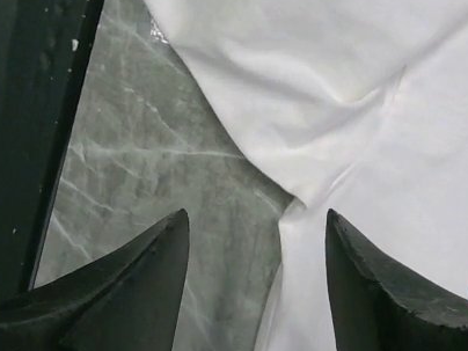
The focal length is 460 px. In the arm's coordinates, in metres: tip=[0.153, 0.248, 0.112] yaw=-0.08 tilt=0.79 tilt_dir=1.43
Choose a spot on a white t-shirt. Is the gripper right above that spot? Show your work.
White t-shirt: at (358, 44)
Going straight down, the gripper lands at: (251, 184)
Gap right in the image ≈ 0.056 m
Gap up in the image ≈ 0.075 m
Image right, in the arm's axes = (cos(yaw), sin(yaw)) = (cos(-0.08), sin(-0.08)) = (0.997, -0.080)
Image up, in the arm's axes = (-sin(yaw), cos(yaw)) = (0.080, 0.997)
Move = gap right × image right + gap up × image up = 0.056 × (0.997, -0.080) + 0.075 × (0.080, 0.997) = (0.062, 0.070) m
Target = tip + move = (0.153, 0.248) + (0.062, 0.070) = (0.215, 0.318) m
Length of the move = √(0.062² + 0.070²) = 0.094 m
Lined up (within 0.02 m)? 0.094 ≥ 0.02, so no
